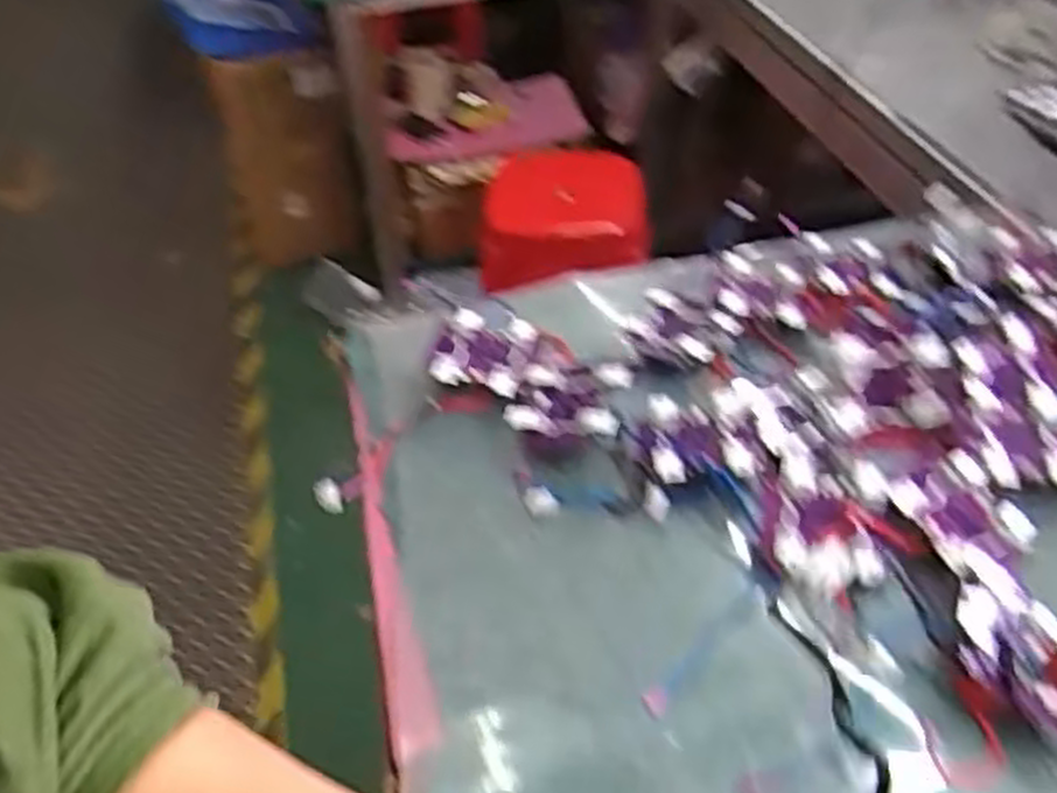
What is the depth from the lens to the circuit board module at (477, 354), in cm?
80.9
